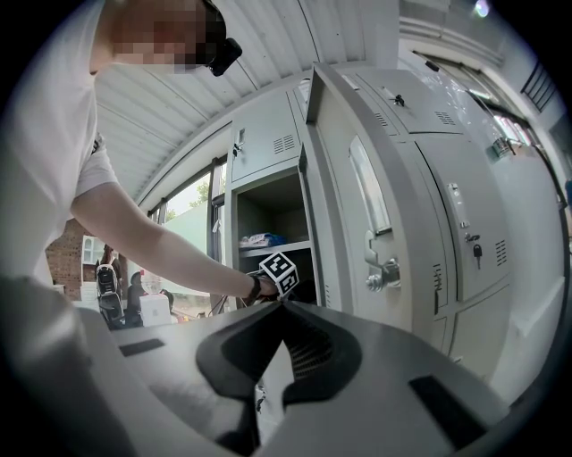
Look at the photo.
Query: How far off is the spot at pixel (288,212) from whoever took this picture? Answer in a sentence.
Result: It's 77.3 cm away.
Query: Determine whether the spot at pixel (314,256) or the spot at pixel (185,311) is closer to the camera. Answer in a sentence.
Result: That would be the spot at pixel (314,256).
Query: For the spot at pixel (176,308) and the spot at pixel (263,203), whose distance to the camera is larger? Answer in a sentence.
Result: My answer is the spot at pixel (176,308).
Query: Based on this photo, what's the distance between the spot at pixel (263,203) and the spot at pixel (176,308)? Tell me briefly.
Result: approx 238.8 cm
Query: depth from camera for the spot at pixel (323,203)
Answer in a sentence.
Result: The depth is 19.2 cm.
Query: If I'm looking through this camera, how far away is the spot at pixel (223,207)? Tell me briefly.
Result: About 143.9 cm from the camera.
